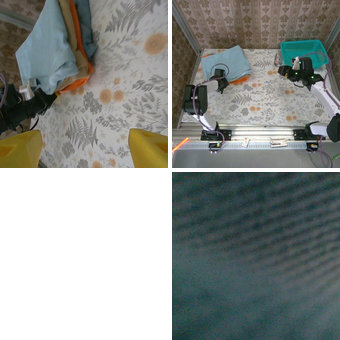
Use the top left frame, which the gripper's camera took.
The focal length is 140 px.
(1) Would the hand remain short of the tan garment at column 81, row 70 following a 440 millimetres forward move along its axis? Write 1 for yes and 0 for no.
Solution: 0
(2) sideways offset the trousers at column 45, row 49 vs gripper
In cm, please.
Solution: Left: 12.0 centimetres
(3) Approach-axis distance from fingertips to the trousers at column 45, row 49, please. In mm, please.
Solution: Roughly 379 millimetres
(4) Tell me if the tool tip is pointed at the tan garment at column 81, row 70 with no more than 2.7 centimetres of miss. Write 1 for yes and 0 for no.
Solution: 0
